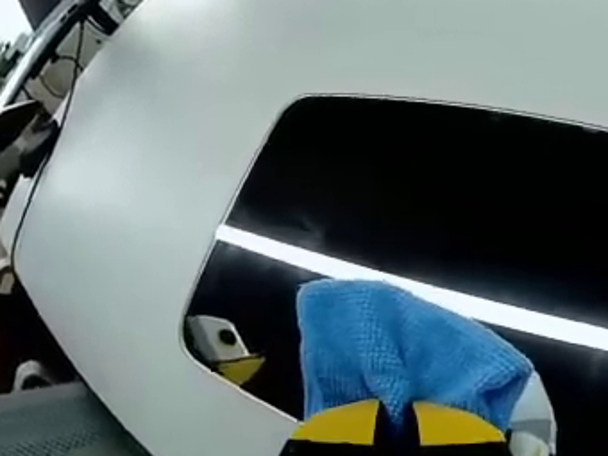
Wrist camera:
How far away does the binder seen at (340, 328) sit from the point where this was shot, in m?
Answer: not found
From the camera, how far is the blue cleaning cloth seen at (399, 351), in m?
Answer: about 0.104 m
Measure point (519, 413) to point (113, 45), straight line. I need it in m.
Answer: about 0.757 m
